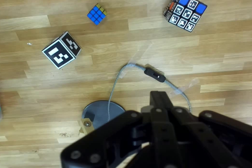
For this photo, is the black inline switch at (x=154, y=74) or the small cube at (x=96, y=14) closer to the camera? small cube
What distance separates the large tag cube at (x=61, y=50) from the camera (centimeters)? 38.3
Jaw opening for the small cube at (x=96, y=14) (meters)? 0.035
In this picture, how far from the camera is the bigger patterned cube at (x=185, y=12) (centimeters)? 34.0
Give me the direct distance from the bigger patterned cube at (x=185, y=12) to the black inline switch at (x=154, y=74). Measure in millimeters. 173
